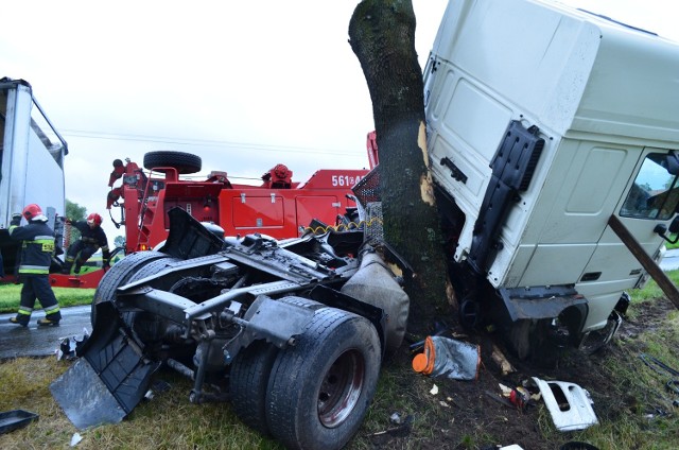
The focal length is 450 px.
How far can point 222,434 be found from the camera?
2611 millimetres

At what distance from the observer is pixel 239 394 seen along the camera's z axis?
8.26 ft

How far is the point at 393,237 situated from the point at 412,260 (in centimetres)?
28

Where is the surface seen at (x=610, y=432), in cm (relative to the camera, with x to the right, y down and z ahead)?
(198, 151, 327)

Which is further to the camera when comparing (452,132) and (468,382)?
(452,132)

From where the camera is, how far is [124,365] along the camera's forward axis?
2.90 meters

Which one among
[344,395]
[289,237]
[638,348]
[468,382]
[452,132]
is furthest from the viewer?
[289,237]

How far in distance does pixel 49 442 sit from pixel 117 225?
6414 mm

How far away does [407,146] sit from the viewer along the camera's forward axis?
13.2 ft

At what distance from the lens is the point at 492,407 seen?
3.30 metres

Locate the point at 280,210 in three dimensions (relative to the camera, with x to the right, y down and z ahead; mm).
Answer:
(-1105, -269, 8398)

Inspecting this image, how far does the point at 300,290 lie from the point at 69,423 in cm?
163

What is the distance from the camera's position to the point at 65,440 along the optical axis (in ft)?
8.46

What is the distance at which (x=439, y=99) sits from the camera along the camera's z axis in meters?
4.32

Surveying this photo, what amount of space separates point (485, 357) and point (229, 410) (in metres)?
2.22

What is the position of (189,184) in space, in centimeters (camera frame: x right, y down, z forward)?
(-262, -71, 781)

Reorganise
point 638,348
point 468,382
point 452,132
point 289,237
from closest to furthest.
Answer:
point 468,382, point 452,132, point 638,348, point 289,237

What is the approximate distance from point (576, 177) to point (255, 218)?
586cm

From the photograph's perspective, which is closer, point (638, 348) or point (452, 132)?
point (452, 132)

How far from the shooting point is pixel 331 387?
9.34 feet

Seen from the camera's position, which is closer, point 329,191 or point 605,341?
point 605,341

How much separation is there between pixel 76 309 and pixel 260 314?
233 inches

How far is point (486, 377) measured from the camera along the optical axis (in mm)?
3623
